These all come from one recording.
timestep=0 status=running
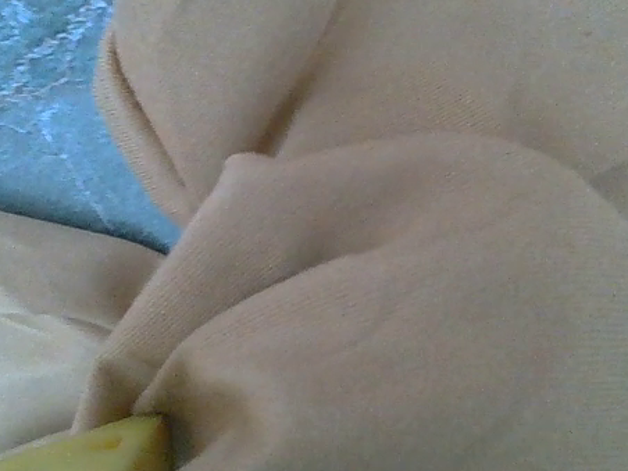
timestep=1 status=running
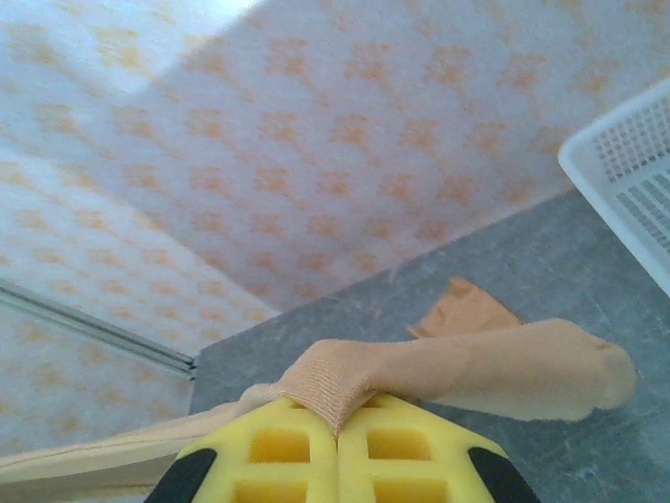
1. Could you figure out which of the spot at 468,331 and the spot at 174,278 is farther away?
The spot at 174,278 is further away.
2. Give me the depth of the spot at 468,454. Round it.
0.06 meters, roughly.
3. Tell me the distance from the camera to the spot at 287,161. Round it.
About 0.58 meters.
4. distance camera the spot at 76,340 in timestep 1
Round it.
It's roughly 0.85 meters from the lens.
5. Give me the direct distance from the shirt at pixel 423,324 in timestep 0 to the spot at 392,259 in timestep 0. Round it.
About 0.01 meters.
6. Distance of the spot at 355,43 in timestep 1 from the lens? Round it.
It's roughly 0.46 meters from the lens.
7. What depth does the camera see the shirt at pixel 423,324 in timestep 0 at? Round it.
The camera is 0.06 meters from the shirt at pixel 423,324 in timestep 0.
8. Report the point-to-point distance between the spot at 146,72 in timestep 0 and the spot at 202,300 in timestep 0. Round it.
My estimate is 0.04 meters.
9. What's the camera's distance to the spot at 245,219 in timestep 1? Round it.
0.67 meters from the camera.
